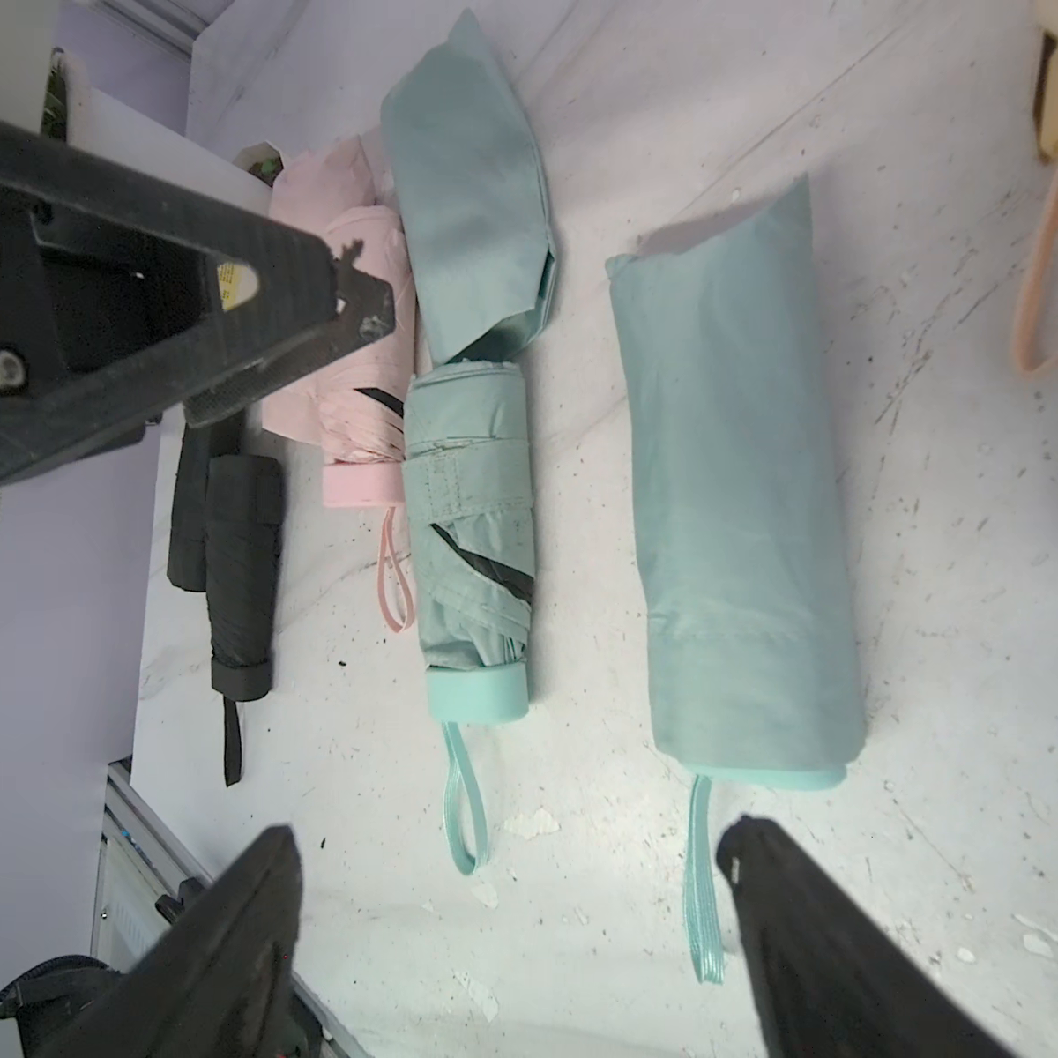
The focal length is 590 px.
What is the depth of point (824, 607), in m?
0.18
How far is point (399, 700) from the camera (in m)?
0.35
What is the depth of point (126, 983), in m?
0.07
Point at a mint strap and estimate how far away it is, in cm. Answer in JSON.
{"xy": [462, 780], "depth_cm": 31.1}
